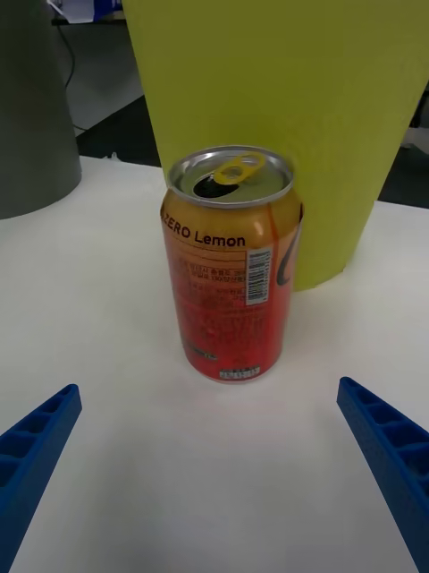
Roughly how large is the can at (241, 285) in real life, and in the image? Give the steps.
True span ≈ 12.5 cm
Opposite edges: (222, 147), (255, 376)
Apparent span = √((255 - 222)² + (376 - 147)²) = 231 px
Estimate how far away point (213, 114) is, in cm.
18.3
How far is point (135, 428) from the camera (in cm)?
19.0
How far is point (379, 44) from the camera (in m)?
0.151
